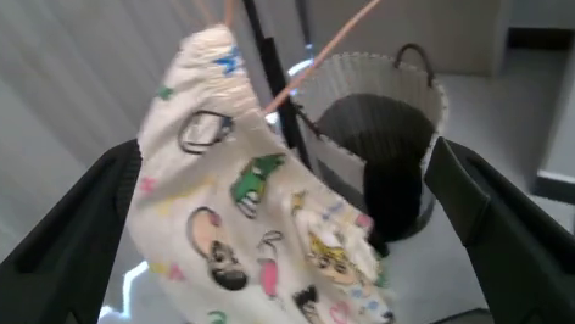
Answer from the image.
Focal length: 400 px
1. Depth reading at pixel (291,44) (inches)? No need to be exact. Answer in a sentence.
It's roughly 75 inches from the lens.
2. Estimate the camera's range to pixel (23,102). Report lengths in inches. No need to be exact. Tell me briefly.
About 37 inches from the camera.
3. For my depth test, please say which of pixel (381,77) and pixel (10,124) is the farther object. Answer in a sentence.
Pixel (381,77) sits farther back.
